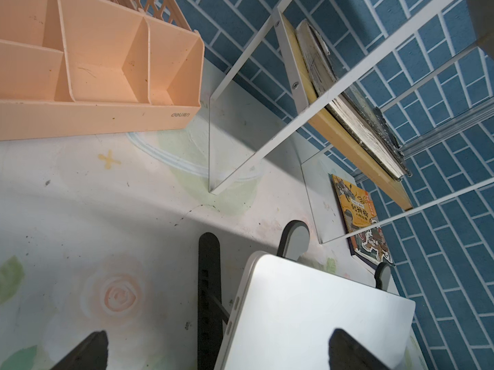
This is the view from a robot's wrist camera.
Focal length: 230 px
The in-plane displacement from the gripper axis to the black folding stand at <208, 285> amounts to 1.1 cm to the left and 10.3 cm down.
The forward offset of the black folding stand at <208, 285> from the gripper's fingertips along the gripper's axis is 12.3 cm.
